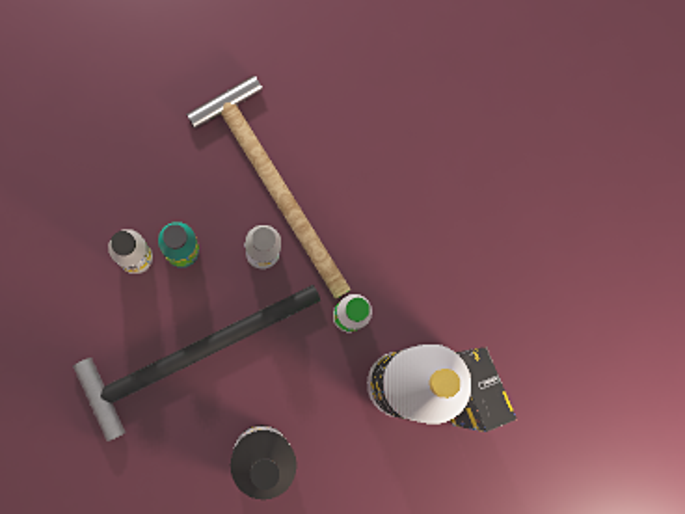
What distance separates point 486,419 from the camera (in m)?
1.094

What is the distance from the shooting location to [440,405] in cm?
100.4

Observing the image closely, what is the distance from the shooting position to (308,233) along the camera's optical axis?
4.157 feet

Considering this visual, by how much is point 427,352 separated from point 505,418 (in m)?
0.140

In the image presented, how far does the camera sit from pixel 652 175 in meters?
1.353

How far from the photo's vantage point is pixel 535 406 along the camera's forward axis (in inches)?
50.79

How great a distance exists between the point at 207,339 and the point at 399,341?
0.263m

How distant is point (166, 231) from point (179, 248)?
0.029 m

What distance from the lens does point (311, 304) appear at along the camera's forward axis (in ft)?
4.140

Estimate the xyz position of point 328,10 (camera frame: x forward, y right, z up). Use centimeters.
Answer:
(134.1, -2.0, 36.0)

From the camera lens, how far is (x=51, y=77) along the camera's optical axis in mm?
1288

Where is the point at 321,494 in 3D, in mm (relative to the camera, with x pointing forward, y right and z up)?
(1246, -29, -316)

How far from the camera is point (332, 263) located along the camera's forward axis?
1.267 meters

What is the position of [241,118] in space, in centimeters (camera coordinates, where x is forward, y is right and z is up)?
(128.2, -14.2, 19.4)

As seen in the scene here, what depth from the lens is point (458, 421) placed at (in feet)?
4.009
